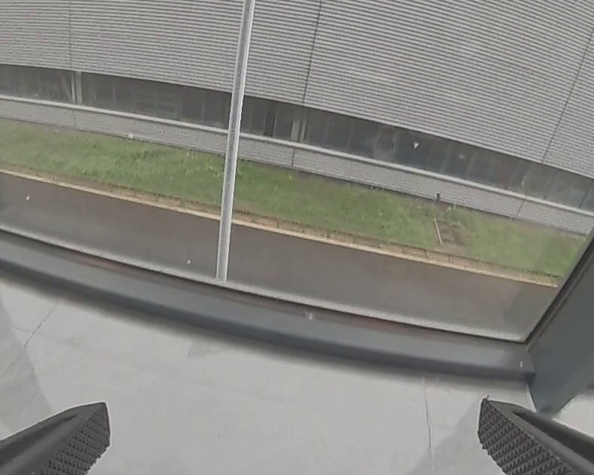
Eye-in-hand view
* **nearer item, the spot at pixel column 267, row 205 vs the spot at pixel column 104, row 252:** The spot at pixel column 267, row 205.
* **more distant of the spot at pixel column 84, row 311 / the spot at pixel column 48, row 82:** The spot at pixel column 84, row 311.
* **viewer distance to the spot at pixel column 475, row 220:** 681 mm.
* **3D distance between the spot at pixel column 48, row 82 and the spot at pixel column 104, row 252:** 378 mm.
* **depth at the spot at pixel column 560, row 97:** 539 mm.
